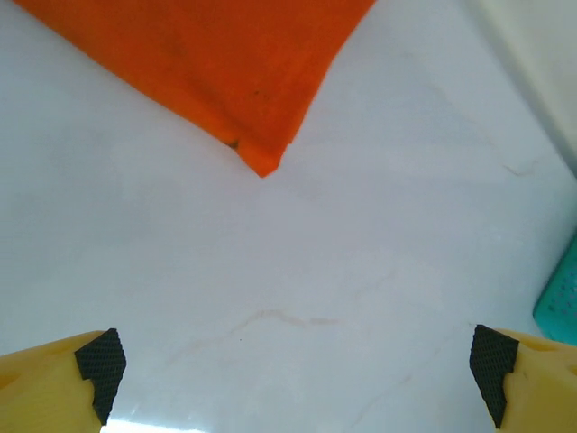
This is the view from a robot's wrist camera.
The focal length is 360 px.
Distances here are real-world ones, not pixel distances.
- point-to-point distance the point at (315, 109)–the point at (261, 372): 19.0 centimeters
- nearest to cam (the point at (261, 372)|the point at (87, 47)): the point at (87, 47)
- less depth (the point at (406, 323) vs the point at (315, 109)): the point at (315, 109)
- viewer distance to the point at (181, 409): 23.0 centimeters
- the point at (278, 32) depth (from camera): 20.7 centimeters
